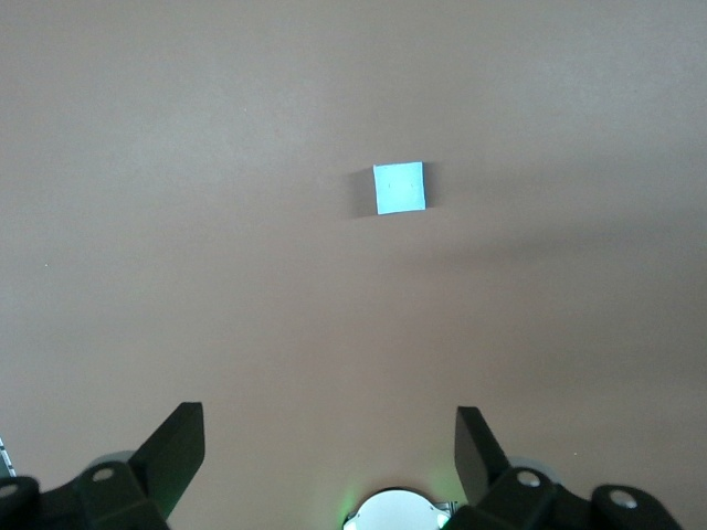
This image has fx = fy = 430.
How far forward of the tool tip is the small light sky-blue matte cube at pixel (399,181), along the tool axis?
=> 0.384 meters
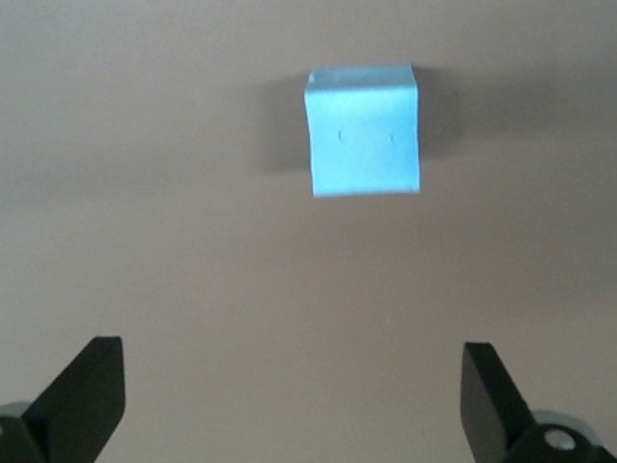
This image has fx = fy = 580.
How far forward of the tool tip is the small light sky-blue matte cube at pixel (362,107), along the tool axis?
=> 0.147 meters
